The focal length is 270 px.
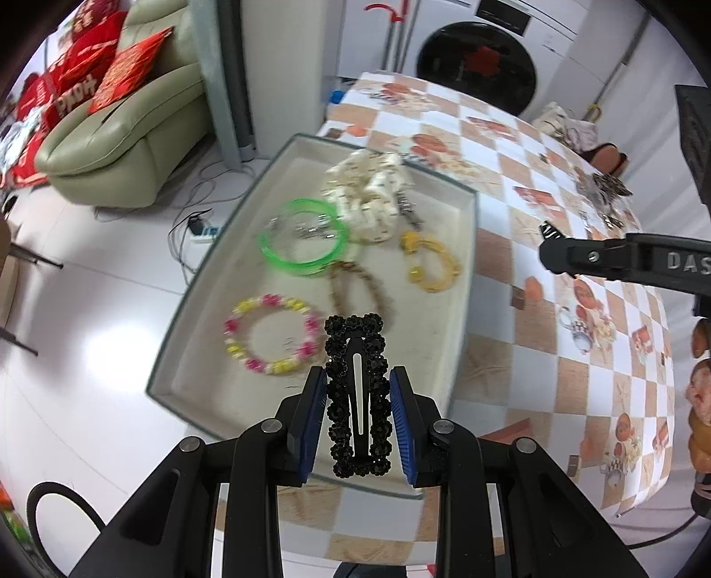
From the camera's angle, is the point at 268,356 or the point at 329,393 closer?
the point at 329,393

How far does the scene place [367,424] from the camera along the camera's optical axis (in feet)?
0.38

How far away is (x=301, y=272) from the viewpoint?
0.729 feet

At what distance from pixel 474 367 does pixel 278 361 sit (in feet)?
0.54

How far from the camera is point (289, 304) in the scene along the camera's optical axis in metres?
0.21

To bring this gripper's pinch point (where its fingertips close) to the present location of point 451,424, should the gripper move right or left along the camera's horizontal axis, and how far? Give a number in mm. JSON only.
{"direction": "right", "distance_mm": 29}

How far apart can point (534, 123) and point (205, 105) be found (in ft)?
4.09

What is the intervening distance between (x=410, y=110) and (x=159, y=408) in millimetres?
983

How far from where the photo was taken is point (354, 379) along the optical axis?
12.0cm

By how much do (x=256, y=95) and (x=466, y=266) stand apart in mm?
991

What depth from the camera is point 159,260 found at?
79.5 cm

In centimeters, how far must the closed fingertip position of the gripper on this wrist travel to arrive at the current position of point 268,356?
9.8

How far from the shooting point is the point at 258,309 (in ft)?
0.69

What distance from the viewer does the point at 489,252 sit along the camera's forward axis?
0.27 m

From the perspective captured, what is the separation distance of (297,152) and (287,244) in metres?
0.13

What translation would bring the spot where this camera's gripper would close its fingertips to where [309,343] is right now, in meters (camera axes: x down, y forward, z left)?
(-0.005, 0.071, 0.036)

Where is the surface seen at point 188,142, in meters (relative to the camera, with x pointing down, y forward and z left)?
(-0.606, 0.752, 0.640)

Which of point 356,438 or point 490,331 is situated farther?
point 490,331

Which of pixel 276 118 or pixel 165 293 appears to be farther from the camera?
pixel 276 118

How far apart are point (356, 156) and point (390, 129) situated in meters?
0.16

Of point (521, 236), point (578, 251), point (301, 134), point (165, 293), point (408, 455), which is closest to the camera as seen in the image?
point (408, 455)

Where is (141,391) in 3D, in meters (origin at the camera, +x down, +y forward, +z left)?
(0.279, 0.637, 0.694)

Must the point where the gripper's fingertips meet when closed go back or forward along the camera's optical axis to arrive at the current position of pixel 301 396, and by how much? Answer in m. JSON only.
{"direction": "back", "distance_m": 0.037}

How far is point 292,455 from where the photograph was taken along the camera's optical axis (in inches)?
2.77

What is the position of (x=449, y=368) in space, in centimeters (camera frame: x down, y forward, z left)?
(4.9, 19.8, -6.9)

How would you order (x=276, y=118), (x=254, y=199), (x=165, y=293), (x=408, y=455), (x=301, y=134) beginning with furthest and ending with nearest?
(x=276, y=118)
(x=165, y=293)
(x=301, y=134)
(x=254, y=199)
(x=408, y=455)

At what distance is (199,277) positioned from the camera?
0.617 feet
